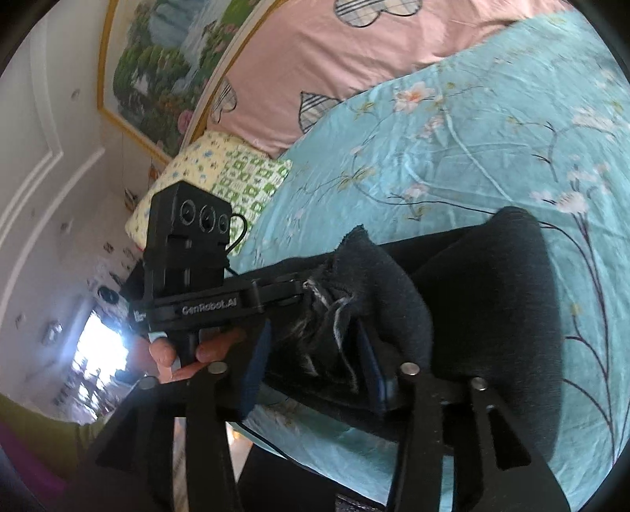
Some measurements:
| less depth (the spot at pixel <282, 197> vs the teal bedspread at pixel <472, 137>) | the teal bedspread at pixel <472, 137> |
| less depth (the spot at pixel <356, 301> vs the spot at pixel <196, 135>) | the spot at pixel <356, 301> |
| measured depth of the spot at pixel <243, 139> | 78 centimetres |
